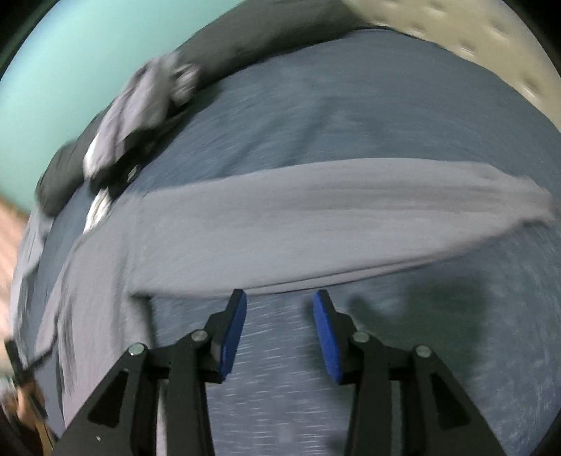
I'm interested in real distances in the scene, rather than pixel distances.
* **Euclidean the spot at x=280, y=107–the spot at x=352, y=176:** 254mm
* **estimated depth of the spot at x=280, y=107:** 381mm
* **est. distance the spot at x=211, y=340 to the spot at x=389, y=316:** 163mm
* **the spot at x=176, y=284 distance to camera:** 257mm
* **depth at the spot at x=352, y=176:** 243mm
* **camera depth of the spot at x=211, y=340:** 77mm
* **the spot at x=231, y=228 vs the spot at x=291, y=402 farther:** the spot at x=231, y=228
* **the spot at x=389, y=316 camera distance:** 173mm
